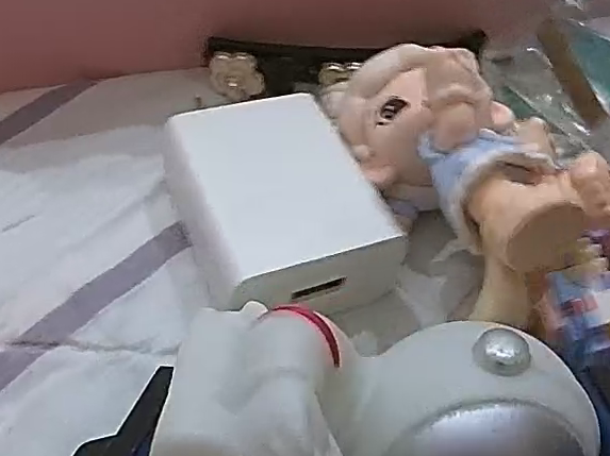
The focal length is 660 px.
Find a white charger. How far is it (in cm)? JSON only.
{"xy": [284, 219], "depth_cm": 13.1}
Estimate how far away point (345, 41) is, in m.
0.20
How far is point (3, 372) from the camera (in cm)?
11.5
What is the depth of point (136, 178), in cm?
15.4
